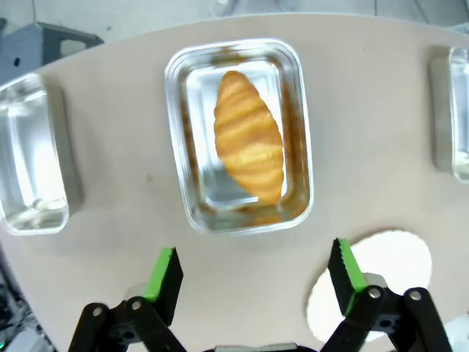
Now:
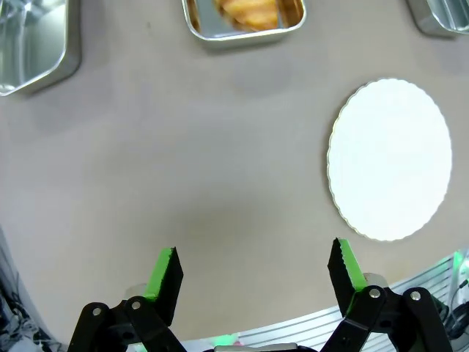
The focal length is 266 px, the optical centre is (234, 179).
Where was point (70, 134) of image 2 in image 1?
[83, 261]
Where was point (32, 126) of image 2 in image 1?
[45, 244]
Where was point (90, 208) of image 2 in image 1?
hidden
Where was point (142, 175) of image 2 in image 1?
hidden
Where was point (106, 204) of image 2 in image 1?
hidden
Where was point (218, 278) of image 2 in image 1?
out of view
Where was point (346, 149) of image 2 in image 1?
[326, 295]
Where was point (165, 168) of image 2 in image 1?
hidden
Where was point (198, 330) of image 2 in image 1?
out of view
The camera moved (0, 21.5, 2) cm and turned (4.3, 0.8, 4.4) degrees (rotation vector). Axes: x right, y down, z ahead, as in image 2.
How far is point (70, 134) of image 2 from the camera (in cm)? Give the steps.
Match in image 1: (83, 261)
Lens distortion: too large to triangulate
Depth ≈ 29.5 cm
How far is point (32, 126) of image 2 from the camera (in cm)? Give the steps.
Match in image 1: (45, 244)
Lens distortion: too large to triangulate
Depth ≈ 28.8 cm
